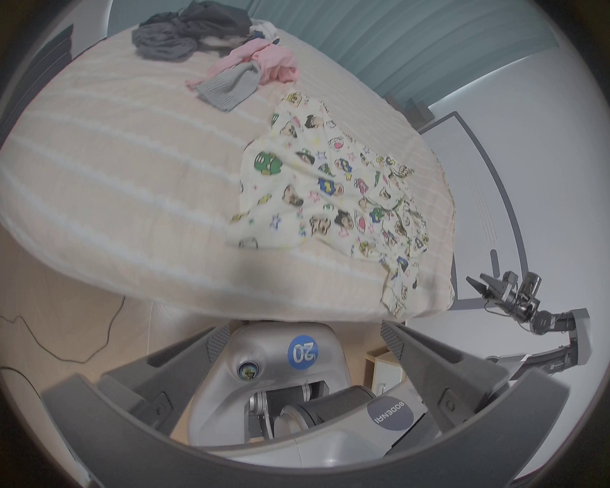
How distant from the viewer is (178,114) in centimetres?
19.2

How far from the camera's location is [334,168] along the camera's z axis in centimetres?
34.3

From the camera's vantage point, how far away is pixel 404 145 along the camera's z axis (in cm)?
69.4

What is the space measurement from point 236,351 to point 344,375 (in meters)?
0.364

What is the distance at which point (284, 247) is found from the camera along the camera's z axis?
24.7 centimetres

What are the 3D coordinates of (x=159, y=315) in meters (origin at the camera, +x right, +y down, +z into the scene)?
(-0.489, 0.240, 0.414)

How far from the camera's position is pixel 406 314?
424 mm

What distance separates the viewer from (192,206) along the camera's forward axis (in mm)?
189

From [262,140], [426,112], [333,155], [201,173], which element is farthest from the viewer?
[426,112]

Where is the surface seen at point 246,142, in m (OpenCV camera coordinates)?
(-0.102, -0.177, 0.253)

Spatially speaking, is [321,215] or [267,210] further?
[321,215]

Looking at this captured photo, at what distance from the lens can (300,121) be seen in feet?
1.099

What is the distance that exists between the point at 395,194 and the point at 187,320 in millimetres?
809

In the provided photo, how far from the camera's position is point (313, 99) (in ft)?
1.106

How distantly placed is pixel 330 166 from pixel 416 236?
16.47 inches

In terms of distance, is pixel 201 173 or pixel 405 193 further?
pixel 405 193

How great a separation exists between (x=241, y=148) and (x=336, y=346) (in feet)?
1.901

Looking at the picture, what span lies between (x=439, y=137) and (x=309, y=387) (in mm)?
1785

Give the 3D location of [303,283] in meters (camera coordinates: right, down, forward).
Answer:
(-0.002, 0.064, 0.258)

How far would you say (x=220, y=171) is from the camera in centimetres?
21.9

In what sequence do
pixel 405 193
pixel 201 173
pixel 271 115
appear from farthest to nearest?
pixel 405 193
pixel 271 115
pixel 201 173

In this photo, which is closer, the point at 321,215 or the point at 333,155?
the point at 321,215

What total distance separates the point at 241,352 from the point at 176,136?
1.464 feet
